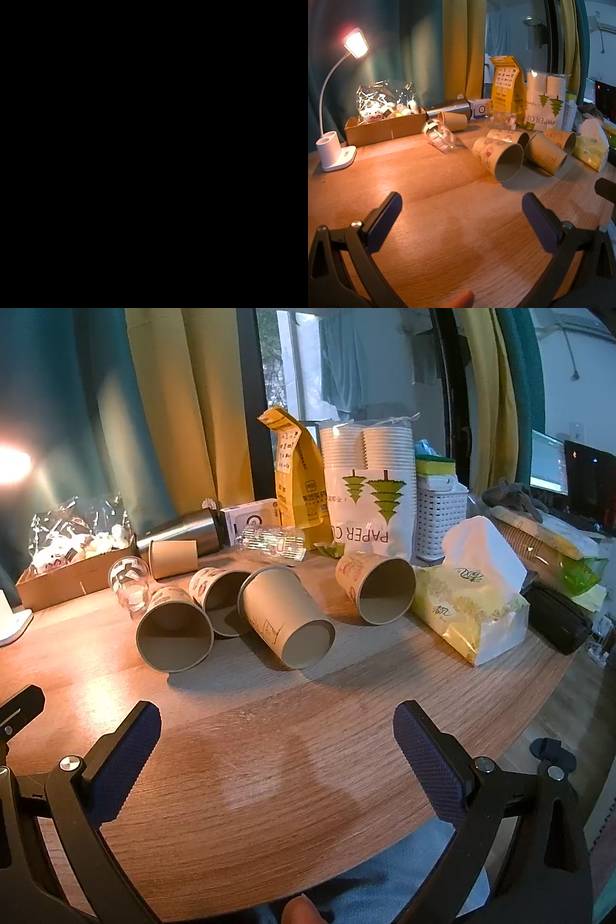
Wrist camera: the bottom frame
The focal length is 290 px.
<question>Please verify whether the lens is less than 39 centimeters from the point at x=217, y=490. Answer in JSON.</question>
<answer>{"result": false}</answer>
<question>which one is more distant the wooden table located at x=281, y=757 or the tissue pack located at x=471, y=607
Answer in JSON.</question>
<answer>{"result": "tissue pack"}</answer>
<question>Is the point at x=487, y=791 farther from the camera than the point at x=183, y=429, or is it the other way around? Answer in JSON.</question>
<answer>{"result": "point at x=183, y=429"}</answer>
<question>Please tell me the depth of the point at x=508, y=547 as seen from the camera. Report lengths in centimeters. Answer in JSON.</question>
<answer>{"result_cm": 24.9}</answer>
